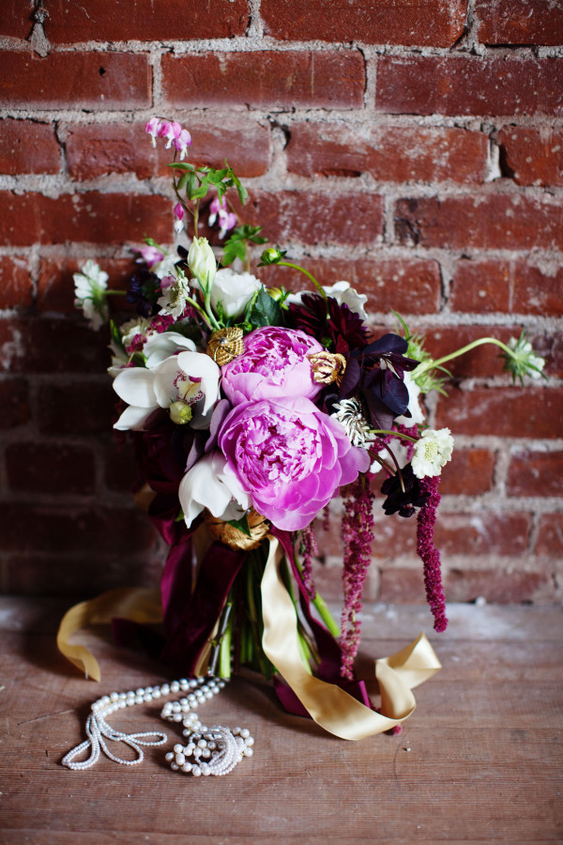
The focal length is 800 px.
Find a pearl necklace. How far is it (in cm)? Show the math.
Pixel: (201, 737)
Opposite edges: (86, 729), (251, 737)
Size in the image = sqrt((251 - 86)^2 + (737 - 729)^2) = 165 px
True size ≈ 13.8 cm
Distance = focal length * true size / size in the image = 800 * 13.8 / 165 = 66.9 cm
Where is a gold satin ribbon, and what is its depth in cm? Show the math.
Pixel: (279, 653)
Opposite edges: (70, 608), (411, 690)
Size in the image = sqrt((411 - 70)^2 + (690 - 608)^2) = 351 px
True size ≈ 30.7 cm
Distance = focal length * true size / size in the image = 800 * 30.7 / 351 = 70.0 cm
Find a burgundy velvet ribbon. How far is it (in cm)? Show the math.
Pixel: (321, 642)
Opposite edges: (285, 531), (308, 715)
Size in the image = sqrt((308 - 285)^2 + (715 - 531)^2) = 185 px
True size ≈ 17.0 cm
Distance = focal length * true size / size in the image = 800 * 17.0 / 185 = 73.5 cm
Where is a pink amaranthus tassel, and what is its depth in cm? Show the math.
Pixel: (355, 569)
Opposite edges: (347, 676), (360, 481)
Size in the image = sqrt((360 - 347)^2 + (676 - 481)^2) = 195 px
True size ≈ 16.4 cm
Distance = focal length * true size / size in the image = 800 * 16.4 / 195 = 67.3 cm
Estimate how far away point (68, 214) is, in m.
0.800
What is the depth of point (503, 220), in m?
0.789
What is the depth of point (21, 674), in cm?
74.4
